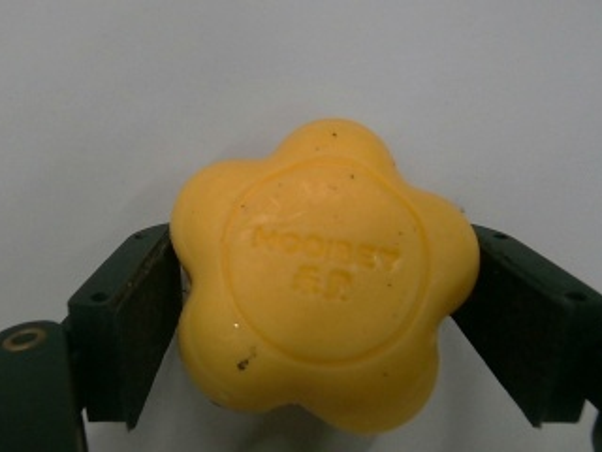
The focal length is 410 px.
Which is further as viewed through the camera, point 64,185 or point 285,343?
point 64,185

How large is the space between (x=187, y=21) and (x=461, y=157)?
9.5 centimetres

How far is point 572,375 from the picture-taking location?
0.070m

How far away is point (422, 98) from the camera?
12.7 centimetres

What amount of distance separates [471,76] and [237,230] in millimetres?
102

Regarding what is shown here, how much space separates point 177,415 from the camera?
101 mm

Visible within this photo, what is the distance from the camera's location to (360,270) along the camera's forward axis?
0.215 ft

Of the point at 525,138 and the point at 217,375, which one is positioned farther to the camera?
the point at 525,138

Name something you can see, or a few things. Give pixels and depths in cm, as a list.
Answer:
- yellow flower-shaped soap (324,275): 6.5 cm

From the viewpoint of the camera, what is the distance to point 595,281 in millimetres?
116

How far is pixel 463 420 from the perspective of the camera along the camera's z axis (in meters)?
0.104

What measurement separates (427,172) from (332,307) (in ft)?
0.231

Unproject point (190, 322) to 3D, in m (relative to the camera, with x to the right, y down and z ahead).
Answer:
(-0.018, 0.016, 0.065)

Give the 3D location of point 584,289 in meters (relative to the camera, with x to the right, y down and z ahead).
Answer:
(0.047, 0.010, 0.071)

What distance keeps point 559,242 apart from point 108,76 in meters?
0.140

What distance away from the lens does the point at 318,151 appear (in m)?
0.071

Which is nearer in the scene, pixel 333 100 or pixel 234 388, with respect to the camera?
pixel 234 388

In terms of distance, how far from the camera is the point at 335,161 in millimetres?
69
